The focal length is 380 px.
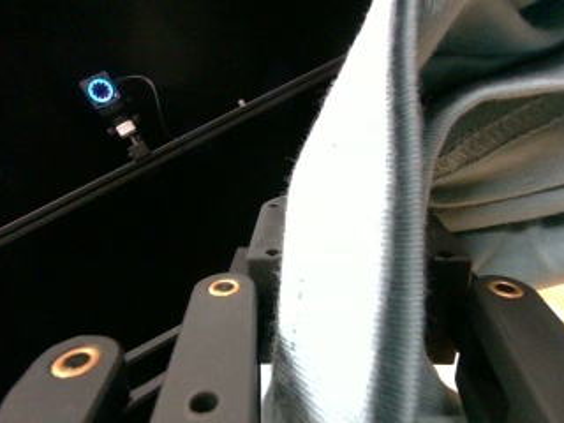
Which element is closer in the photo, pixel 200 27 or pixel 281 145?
pixel 200 27

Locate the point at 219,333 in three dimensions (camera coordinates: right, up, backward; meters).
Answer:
(-0.010, -0.019, -0.061)

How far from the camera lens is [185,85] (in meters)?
1.025

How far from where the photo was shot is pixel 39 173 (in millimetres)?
967

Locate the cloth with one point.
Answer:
[423,177]

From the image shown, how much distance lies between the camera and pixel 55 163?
97.4 centimetres

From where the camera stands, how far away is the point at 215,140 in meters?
1.063

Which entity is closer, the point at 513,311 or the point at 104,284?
the point at 513,311

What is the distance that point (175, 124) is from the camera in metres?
1.041

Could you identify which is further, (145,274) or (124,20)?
(145,274)

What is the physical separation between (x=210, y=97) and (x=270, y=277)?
1040 mm

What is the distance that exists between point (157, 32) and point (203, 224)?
510mm

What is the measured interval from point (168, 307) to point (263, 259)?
1.119m

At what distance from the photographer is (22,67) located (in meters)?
0.913

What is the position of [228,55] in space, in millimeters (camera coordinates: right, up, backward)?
(-143, 420, -1037)

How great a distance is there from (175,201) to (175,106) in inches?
10.00

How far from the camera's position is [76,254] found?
1.014 meters

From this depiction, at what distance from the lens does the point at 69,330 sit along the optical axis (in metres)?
1.058
